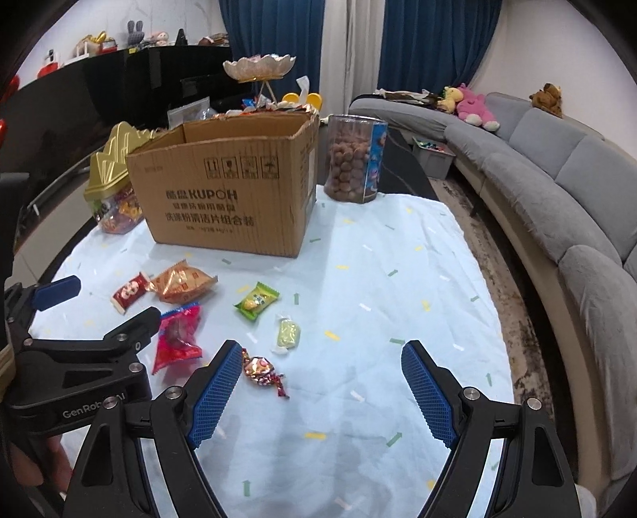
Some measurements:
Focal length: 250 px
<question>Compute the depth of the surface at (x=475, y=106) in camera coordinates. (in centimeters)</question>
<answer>Around 146.3 cm.</answer>
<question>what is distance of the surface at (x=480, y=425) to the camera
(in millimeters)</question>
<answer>Its depth is about 56 mm.</answer>
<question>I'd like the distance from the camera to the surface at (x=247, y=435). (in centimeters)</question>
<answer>Depth: 15.7 cm.</answer>
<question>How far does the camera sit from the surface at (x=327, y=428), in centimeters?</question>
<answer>Depth: 16.5 cm.</answer>
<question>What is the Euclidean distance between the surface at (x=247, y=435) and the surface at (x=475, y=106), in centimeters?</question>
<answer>Close to 250.6 cm.</answer>
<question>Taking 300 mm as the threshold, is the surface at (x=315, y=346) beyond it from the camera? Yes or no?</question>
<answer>no</answer>
